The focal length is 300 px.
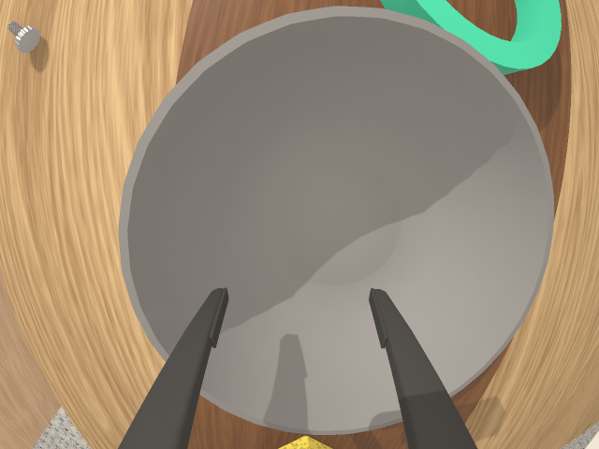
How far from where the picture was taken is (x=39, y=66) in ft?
0.325

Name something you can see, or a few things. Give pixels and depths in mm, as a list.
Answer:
- bolt [24,36]: 83 mm
- bowl [335,211]: 123 mm

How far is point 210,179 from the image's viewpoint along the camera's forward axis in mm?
100

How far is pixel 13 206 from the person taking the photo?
0.116 m

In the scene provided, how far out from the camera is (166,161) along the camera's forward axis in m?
0.077

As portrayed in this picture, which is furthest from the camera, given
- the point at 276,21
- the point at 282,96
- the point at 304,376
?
the point at 304,376

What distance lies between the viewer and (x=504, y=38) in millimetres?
109

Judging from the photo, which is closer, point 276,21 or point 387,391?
point 276,21

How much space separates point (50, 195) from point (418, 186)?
18.0 centimetres

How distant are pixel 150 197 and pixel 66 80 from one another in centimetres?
9.9

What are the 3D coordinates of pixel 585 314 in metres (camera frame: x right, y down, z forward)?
(0.239, 0.076, 0.161)

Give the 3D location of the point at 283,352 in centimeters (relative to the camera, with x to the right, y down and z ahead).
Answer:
(-0.7, 5.3, 11.7)

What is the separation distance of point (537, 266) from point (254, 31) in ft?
0.381

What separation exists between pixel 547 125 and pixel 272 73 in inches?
6.01

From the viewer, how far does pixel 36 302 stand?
0.131 m

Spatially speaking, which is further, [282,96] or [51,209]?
[51,209]

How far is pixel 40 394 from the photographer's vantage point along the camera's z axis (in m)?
0.345

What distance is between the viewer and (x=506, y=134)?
80mm
